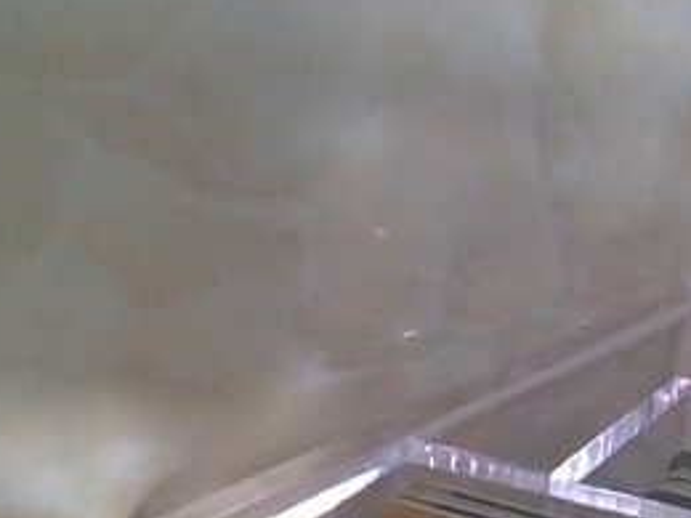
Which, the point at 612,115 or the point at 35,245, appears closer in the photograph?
the point at 35,245

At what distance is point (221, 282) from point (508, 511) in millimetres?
37

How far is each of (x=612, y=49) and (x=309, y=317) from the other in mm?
51

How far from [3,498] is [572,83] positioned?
75mm

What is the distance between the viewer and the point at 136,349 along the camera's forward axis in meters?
0.090

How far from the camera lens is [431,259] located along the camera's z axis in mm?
112

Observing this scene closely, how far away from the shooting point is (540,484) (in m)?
0.109

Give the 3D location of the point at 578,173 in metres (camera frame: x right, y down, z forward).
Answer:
(0.028, -0.010, 0.126)

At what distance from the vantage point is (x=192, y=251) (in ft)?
0.301

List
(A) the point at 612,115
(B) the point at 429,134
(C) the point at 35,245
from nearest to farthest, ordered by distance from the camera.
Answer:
(C) the point at 35,245, (B) the point at 429,134, (A) the point at 612,115

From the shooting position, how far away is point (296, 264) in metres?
0.100

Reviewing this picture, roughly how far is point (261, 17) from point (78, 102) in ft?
0.059

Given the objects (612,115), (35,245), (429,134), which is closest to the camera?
(35,245)

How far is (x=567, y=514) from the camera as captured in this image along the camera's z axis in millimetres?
103

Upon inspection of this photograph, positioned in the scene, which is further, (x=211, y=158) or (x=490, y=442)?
(x=490, y=442)

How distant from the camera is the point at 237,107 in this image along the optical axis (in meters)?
0.091

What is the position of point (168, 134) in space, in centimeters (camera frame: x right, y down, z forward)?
(-1.4, -1.0, 8.8)

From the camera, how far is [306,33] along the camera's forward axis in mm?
94

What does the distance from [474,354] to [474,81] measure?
0.103 ft

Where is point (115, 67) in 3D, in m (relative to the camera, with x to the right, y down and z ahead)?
(-0.017, -0.014, 0.083)

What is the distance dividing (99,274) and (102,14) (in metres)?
0.020

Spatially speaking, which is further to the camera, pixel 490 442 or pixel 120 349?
pixel 490 442

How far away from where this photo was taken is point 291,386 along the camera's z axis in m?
0.103
